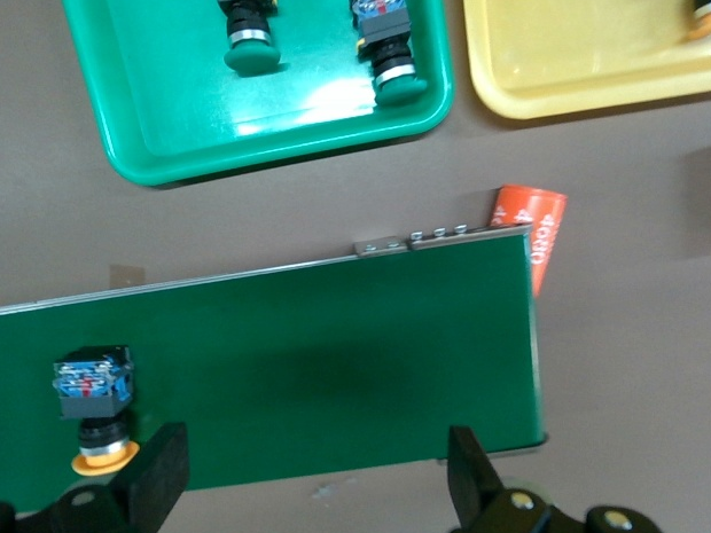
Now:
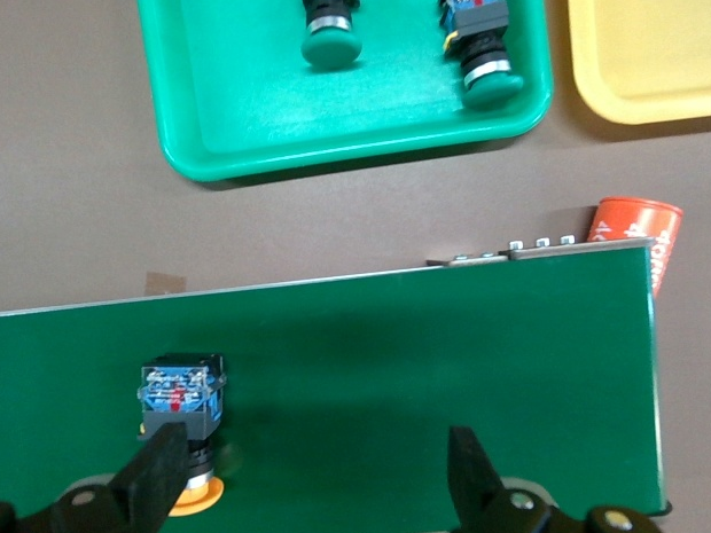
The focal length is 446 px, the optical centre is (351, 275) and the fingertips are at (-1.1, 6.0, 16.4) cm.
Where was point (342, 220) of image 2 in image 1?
[278, 211]
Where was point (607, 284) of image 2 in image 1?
[491, 267]
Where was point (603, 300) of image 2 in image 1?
[488, 281]
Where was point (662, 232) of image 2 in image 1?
[546, 216]
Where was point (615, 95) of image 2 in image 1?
[508, 93]
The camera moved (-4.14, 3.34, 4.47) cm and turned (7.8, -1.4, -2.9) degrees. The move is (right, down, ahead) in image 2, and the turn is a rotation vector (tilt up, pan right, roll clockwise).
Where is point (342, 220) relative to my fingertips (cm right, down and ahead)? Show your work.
Match in image 1: (278, 211)
Lens distortion: small
Without the rotation = (278, 211) rotated by (-7.8, 1.4, 2.9) degrees = (292, 269)
Shift in x = 292 − 342 = -50 px
Pixels from centre = 292 − 351 = -59 px
Depth = (focal length × move right − pixels from centre × move ahead) ÷ shift = (446 × (-4.14) − (-59) × 4.47) ÷ (-50) = (-1846.44 − (-263.73)) ÷ (-50) = -1582.71 ÷ (-50) = 31.7 cm
Right of the camera = (x − centre x) × depth ÷ focal length = (342 − 351) × 31.7 ÷ 446 = -0.6 cm
Down from the camera = (y − centre y) × depth ÷ focal length = (220 − 275) × 31.7 ÷ 446 = -3.9 cm
From the fingertips = (right, down, depth) − fingertips = (-0.6, -3.9, 31.7) − (-1.1, 6.0, 16.4) = (0.5, -9.9, 15.3) cm
Between the fingers? no
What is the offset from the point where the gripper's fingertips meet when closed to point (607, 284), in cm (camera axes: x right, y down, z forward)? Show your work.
Match in image 1: (491, 267)
Lens distortion: small
Without the rotation = (491, 267) rotated by (-7.8, 1.4, 2.9) degrees = (503, 336)
Shift in x = 503 − 607 = -104 px
Pixels from centre = 503 − 351 = 152 px
Depth = (focal length × move right − pixels from centre × move ahead) ÷ shift = (446 × (-4.14) − 152 × 4.47) ÷ (-104) = (-1846.44 − 679.44) ÷ (-104) = -2525.88 ÷ (-104) = 24.3 cm
Right of the camera ≈ 14.1 cm
Down from the camera ≈ 0.5 cm
From the fingertips = (right, down, depth) − fingertips = (14.1, 0.5, 24.3) − (-1.1, 6.0, 16.4) = (15.2, -5.5, 7.9) cm
Between the fingers? no
